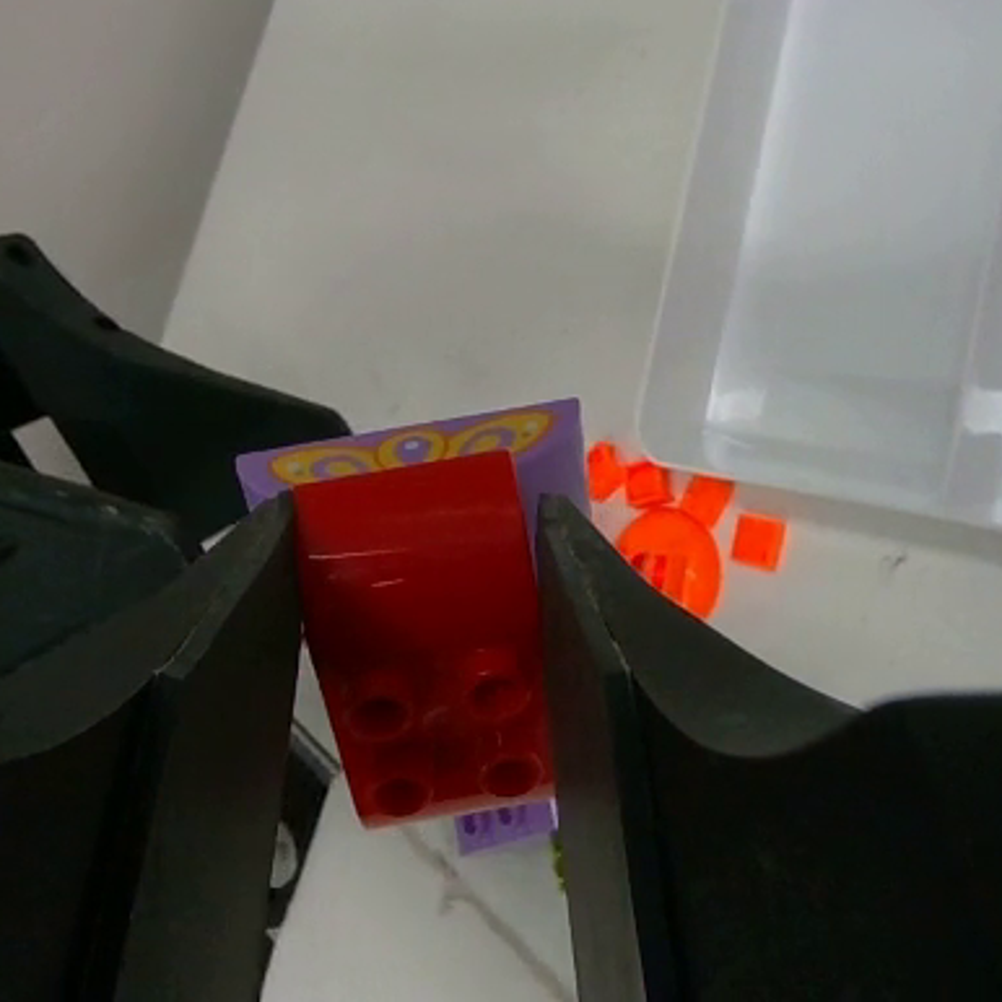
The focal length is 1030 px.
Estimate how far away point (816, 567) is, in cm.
31.9
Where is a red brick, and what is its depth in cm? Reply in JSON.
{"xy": [424, 665], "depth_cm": 14.0}
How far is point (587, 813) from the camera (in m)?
0.088
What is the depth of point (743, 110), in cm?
35.8
